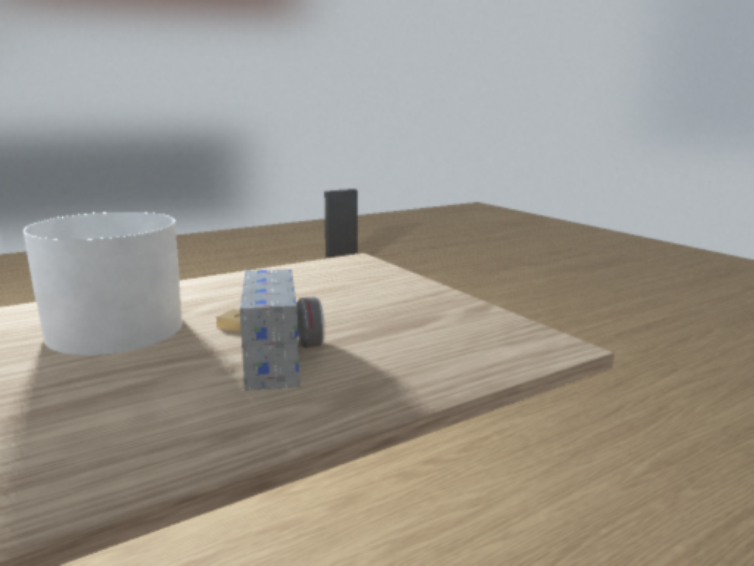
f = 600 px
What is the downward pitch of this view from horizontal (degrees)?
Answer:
17°
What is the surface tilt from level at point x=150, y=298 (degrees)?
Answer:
89°
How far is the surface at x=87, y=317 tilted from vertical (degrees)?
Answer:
1°
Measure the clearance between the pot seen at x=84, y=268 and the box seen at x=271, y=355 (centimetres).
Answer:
13.8 centimeters
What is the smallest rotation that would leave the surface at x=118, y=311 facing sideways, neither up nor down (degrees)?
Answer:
1°
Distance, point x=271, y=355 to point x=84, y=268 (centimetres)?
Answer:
34.3 centimeters
